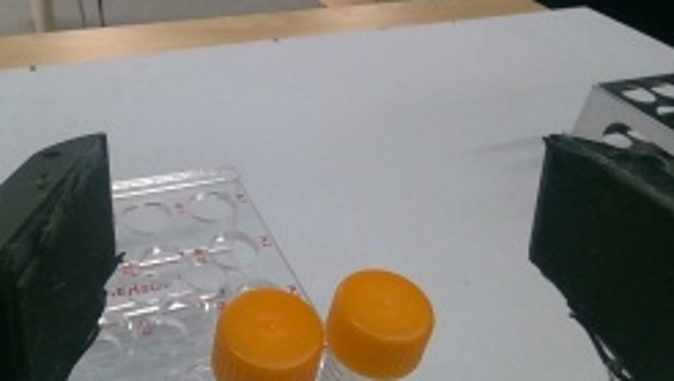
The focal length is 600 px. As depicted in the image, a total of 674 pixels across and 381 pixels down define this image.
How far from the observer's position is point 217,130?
0.383 m

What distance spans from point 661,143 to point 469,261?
0.374 ft

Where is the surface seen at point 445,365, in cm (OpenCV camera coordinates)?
(4.6, 7.6, 27.0)

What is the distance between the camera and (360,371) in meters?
0.122

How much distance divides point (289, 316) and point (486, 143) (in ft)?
1.092

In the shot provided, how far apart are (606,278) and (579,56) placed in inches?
21.34

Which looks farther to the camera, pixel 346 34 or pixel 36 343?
pixel 346 34

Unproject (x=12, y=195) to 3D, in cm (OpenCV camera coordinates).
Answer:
(-4.2, 0.1, 7.2)

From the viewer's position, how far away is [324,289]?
292 millimetres

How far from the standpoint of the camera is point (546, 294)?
318 mm

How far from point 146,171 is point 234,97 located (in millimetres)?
105

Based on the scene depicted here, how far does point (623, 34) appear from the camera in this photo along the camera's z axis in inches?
25.39

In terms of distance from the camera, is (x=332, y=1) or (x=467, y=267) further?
(x=332, y=1)

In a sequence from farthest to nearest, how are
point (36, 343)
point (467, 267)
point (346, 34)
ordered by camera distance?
1. point (346, 34)
2. point (467, 267)
3. point (36, 343)

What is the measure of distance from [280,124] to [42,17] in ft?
4.658

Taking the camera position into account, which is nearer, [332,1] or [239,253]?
[239,253]

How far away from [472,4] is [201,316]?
2.072ft

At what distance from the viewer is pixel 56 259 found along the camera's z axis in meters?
0.071

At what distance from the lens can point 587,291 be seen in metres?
0.097

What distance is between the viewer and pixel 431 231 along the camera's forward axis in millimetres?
341

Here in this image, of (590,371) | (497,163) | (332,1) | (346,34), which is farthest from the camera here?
(332,1)

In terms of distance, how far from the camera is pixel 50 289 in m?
0.070

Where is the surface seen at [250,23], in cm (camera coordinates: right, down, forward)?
(-8.6, -16.5, 57.5)
